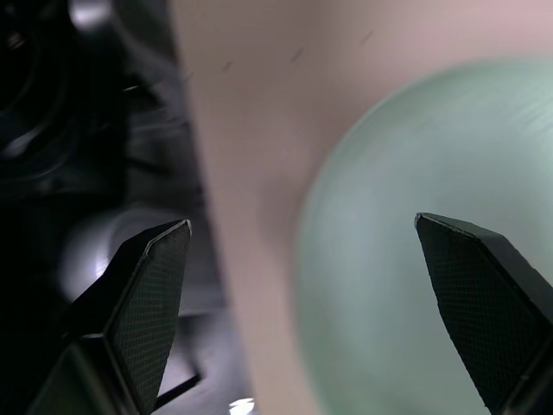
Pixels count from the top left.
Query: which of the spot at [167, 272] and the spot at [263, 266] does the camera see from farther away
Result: the spot at [263, 266]
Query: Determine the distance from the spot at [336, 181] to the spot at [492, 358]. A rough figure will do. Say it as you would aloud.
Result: ten centimetres
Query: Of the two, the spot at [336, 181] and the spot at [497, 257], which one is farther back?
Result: the spot at [336, 181]
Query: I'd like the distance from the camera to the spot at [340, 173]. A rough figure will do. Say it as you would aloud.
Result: sixteen centimetres
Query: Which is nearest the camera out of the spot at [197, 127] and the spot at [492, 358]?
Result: the spot at [492, 358]
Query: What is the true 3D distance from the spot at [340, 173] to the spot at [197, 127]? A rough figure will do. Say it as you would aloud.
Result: eight centimetres
